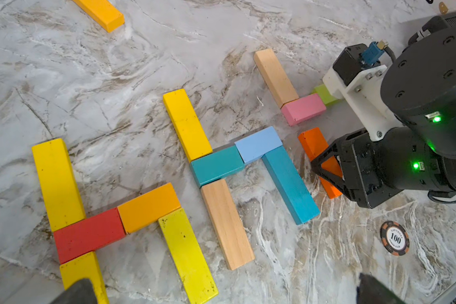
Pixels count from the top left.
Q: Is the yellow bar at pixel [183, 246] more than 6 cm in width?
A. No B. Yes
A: A.
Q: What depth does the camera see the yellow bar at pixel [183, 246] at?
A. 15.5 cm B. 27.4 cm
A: B.
